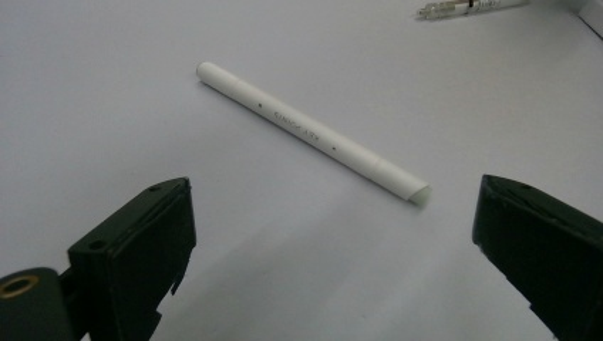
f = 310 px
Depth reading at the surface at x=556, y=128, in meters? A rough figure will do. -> 0.20
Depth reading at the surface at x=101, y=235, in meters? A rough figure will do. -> 0.06
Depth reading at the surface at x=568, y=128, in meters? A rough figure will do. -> 0.20
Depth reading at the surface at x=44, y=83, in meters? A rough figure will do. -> 0.17
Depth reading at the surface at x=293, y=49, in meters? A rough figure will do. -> 0.22
